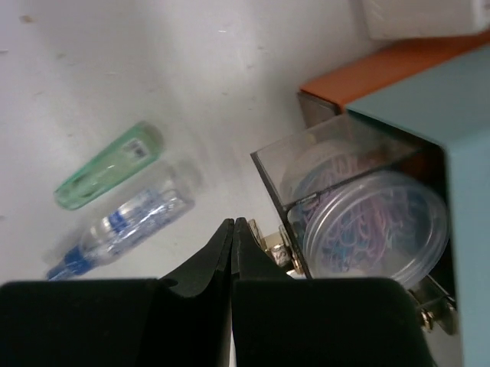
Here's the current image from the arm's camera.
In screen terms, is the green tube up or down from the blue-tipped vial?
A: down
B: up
B
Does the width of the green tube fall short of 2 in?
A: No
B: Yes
B
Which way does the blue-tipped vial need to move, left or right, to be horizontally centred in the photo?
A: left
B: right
B
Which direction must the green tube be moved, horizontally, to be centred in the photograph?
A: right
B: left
A
